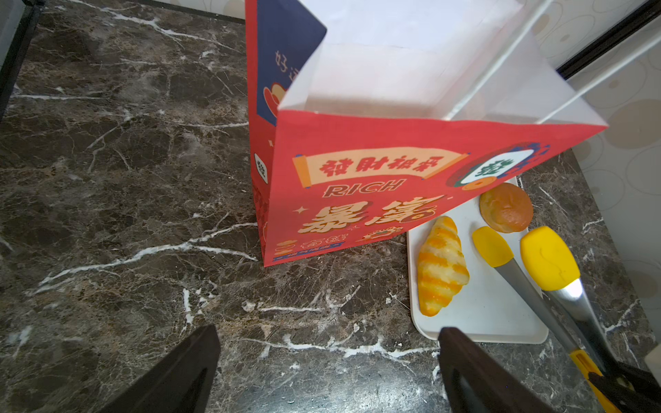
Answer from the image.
[request] how far do the fingers have to go forward to get to the croissant
No need to be exact. Reply in plain English.
[reply] The croissant lies ahead of the gripper tips, along the gripper axis, by 0.20 m.
[request] How far ahead, along the approach direction, is the white tray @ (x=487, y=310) from the gripper fingers? No need to be exact. Reply in plain English.
[reply] For the fingertips to be even with the white tray, the arm must advance 0.21 m.
[request] how much to nudge the hand left or right for the white tray
No need to be exact. Reply in plain English.
[reply] Taken left-right from the claw, the white tray is located 0.27 m right.
[request] By how much, and which way, is the croissant off to the side of the gripper? No need to be exact. Reply in plain English.
[reply] The lateral offset of the croissant from the gripper fingertips is 0.17 m right.
